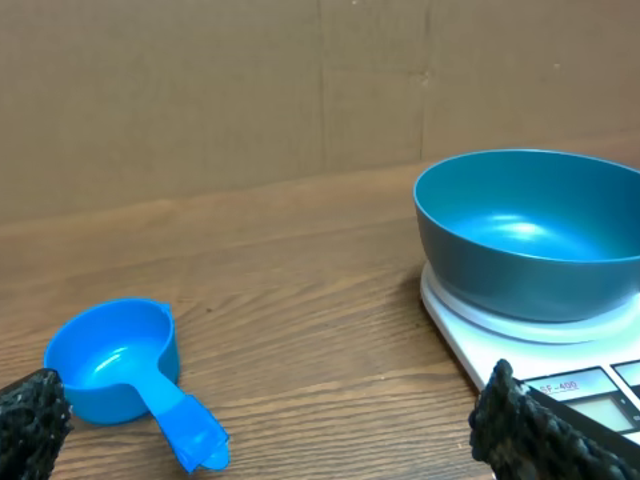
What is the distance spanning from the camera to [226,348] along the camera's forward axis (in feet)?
1.104

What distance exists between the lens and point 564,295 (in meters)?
0.263

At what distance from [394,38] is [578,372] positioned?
0.451 m

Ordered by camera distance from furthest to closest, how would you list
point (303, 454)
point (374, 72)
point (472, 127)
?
point (472, 127) → point (374, 72) → point (303, 454)

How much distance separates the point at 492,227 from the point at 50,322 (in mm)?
402

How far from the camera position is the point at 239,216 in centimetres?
52.7

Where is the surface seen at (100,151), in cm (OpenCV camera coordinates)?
(-28.6, -11.6, 54.0)

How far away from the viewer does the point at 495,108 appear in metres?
0.649

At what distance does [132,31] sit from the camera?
0.488 m

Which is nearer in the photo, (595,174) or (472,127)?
(595,174)

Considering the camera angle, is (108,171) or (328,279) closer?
(328,279)

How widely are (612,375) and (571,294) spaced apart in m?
0.064

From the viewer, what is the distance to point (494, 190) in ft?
1.269

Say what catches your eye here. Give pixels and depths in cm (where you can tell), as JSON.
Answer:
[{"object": "brown cardboard wall", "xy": [251, 95], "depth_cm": 55.6}, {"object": "small blue handled scoop", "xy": [123, 370]}, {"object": "white scale", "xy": [604, 360], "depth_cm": 28.7}, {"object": "glossy blue bowl", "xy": [554, 231], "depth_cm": 37.5}]

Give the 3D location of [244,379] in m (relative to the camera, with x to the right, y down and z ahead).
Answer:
(-0.055, 0.101, 0.310)

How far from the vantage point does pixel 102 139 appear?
534mm

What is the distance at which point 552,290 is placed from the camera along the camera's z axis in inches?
10.28

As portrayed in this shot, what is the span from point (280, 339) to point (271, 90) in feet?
1.149
